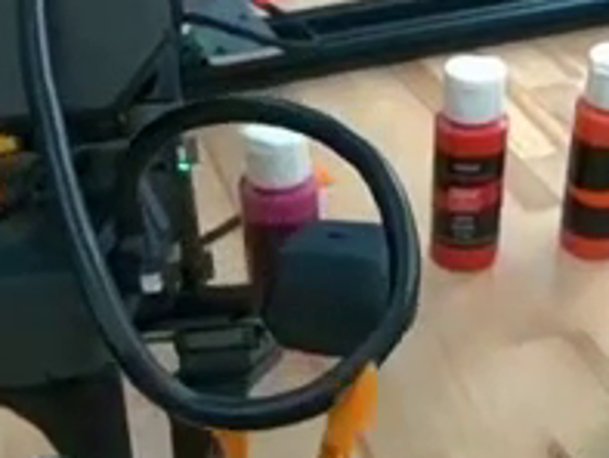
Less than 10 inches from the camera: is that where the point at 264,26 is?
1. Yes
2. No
2

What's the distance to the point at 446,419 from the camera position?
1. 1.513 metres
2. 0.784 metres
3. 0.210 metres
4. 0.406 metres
4

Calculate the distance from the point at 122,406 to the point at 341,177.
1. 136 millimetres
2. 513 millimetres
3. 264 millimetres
3

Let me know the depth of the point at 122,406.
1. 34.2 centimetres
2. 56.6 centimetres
1

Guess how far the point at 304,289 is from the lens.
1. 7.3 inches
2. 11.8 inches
2

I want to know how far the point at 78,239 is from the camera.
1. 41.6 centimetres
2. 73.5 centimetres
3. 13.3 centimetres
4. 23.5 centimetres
4

